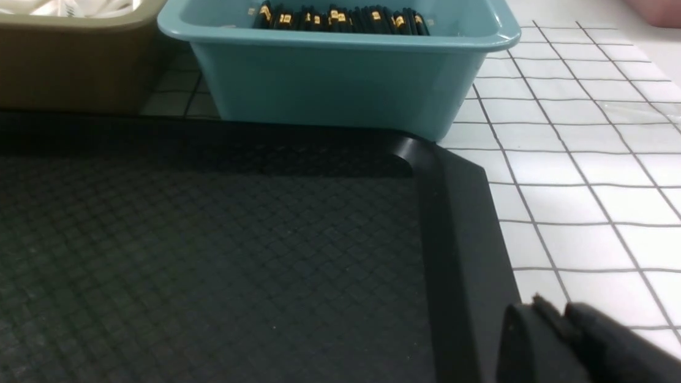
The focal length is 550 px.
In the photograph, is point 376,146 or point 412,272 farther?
point 376,146

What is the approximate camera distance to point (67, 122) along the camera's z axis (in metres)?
0.406

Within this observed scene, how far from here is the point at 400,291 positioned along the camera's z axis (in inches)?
11.78

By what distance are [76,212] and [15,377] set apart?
114mm

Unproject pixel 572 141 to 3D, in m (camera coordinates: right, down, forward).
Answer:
(0.179, -0.038, 0.429)

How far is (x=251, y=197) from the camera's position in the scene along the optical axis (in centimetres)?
35.7

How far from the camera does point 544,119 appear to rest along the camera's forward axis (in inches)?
17.89

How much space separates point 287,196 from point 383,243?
0.073 meters

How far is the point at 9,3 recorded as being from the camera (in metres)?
0.427

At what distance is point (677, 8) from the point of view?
59.9 cm

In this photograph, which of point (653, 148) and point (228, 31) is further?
point (653, 148)

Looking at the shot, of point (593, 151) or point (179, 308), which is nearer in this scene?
point (179, 308)

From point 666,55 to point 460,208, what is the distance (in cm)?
38.1

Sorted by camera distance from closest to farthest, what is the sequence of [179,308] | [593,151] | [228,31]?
[179,308], [228,31], [593,151]

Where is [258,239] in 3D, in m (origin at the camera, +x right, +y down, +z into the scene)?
(-0.049, 0.029, 0.327)

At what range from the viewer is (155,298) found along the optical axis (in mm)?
290

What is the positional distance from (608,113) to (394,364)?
319 millimetres

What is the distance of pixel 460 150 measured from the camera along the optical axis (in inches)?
16.34

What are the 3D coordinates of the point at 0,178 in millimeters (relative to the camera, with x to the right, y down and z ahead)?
(-221, -8, 365)

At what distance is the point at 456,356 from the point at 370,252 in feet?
0.284

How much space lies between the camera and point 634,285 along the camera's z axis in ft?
1.032

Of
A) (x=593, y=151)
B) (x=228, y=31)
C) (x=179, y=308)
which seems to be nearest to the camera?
(x=179, y=308)

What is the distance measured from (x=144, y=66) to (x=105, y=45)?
51 mm
